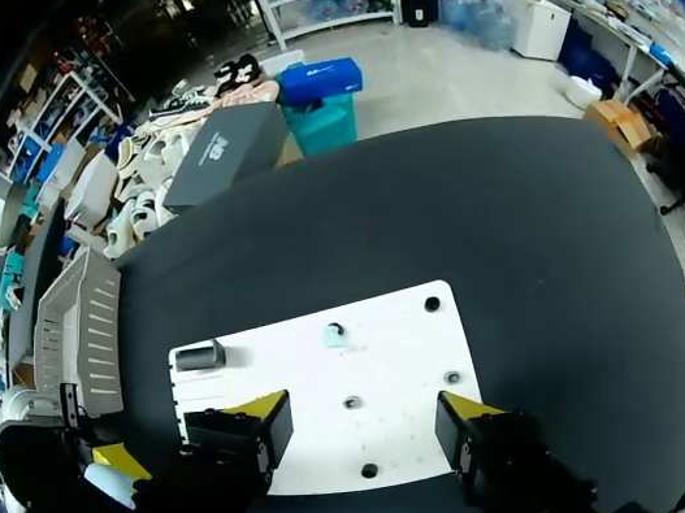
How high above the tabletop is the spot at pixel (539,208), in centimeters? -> roughly 0.0 cm
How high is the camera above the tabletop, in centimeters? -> roughly 22.7 cm
